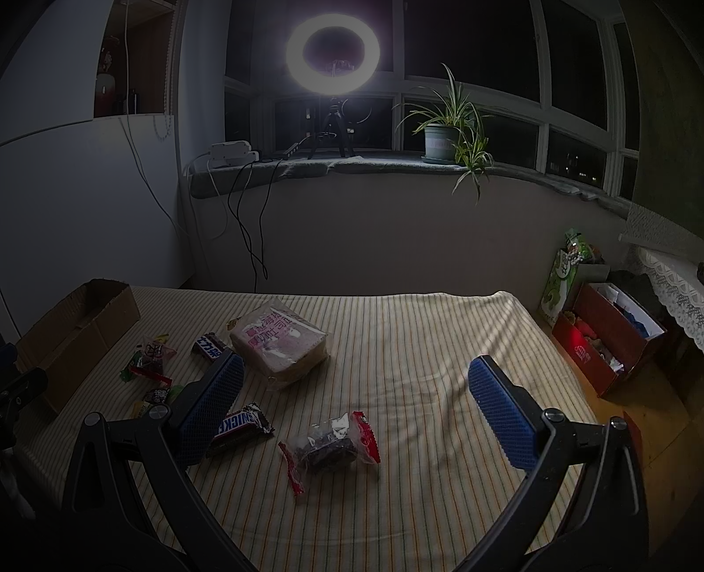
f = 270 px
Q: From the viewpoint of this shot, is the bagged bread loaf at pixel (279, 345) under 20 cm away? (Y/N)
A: N
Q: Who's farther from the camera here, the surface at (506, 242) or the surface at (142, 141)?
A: the surface at (506, 242)
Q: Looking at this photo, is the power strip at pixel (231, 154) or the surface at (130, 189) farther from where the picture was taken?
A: the power strip at pixel (231, 154)
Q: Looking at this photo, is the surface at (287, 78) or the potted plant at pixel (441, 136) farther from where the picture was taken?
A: the surface at (287, 78)
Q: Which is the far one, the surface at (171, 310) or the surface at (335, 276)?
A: the surface at (335, 276)
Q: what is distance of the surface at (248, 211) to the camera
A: 68.4 cm
